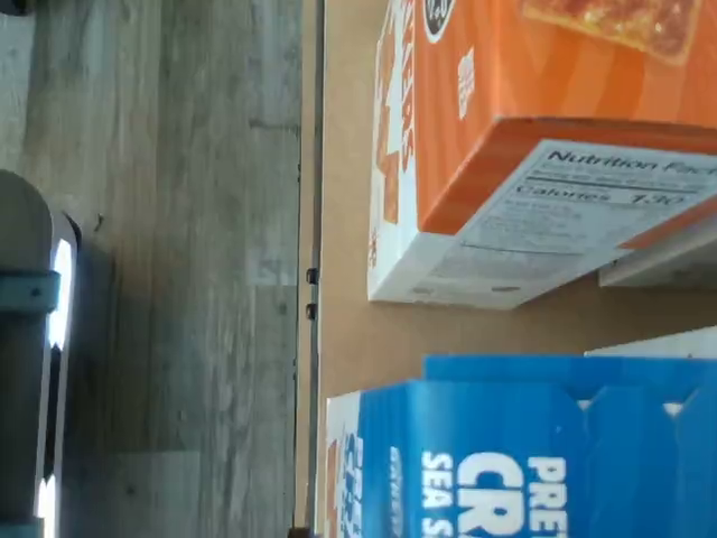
Now find how far the point at (205, 308) is from the point at (642, 22). In mm, please. Write numbers in words.
Nine hundred forty-nine millimetres
Which of these is closer to the viewer: the point at (411, 44) or the point at (261, 222)?
The point at (411, 44)
What is the distance between the point at (261, 222) and the point at (188, 38), measured point to point (mm)? Write numbers in words.
Three hundred thirty-one millimetres
Measured from the camera, is the point at (188, 38) farther than the point at (642, 22)?
Yes
